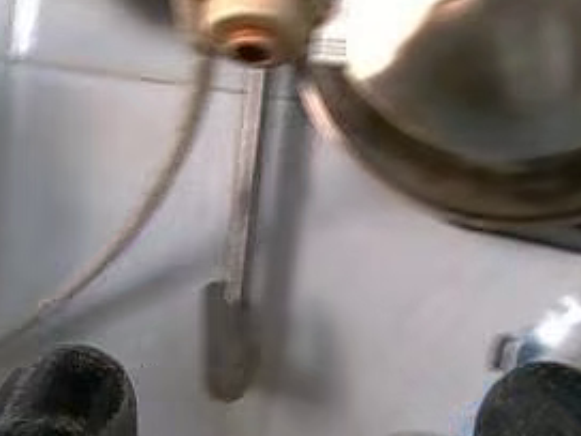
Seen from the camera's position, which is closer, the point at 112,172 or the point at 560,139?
the point at 560,139

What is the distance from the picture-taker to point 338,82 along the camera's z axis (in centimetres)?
49.3

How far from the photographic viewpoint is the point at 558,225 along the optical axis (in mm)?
496

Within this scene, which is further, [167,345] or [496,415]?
[167,345]

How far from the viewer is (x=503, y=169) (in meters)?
0.468

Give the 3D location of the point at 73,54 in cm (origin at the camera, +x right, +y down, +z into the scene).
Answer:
(-13.5, -10.0, 54.4)

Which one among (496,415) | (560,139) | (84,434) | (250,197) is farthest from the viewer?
(250,197)

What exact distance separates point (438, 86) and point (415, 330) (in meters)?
0.153

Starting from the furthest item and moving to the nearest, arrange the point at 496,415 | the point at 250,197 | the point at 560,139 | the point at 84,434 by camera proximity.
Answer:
the point at 250,197, the point at 560,139, the point at 496,415, the point at 84,434

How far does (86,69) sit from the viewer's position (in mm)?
543

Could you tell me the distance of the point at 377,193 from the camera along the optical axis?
0.535m

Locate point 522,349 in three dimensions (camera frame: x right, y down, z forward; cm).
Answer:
(12.3, 7.0, 46.1)

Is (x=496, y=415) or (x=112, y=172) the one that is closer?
(x=496, y=415)

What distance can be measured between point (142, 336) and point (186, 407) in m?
0.054

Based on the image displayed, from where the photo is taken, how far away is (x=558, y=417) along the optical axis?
0.088 metres

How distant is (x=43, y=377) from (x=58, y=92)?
47.7 centimetres

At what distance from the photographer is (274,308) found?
538mm

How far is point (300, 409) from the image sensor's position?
0.539 meters

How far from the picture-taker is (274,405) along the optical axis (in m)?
0.539

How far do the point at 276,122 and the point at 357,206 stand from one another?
0.232ft

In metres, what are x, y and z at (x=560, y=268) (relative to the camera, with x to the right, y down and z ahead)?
(0.165, 0.031, 0.536)

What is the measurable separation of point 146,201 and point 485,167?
184 millimetres

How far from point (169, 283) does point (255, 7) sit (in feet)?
0.799
